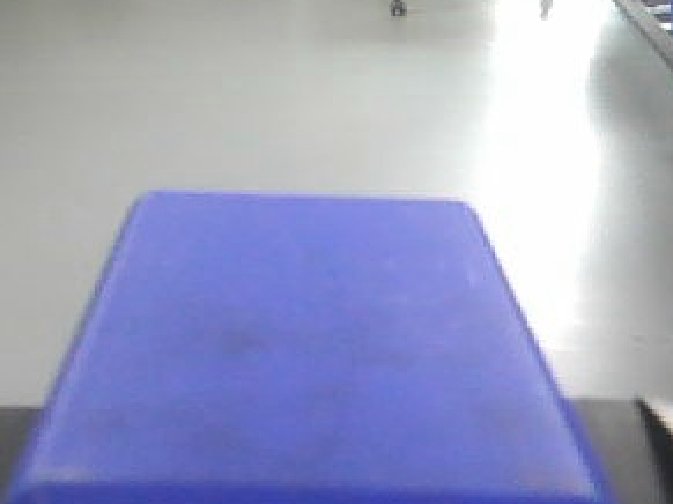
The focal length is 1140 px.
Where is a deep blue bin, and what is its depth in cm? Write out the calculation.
Location: (308, 493)
Endpoints: (12, 477), (602, 477)
Apparent size = 602 - 12 = 590 px
Real size ≈ 3.9 cm
Depth = focal length · real size / apparent size = 1140 · 3.9 / 590 = 7.5 cm
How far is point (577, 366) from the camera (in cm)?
184.6
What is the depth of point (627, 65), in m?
3.109
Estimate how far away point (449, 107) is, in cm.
287.8
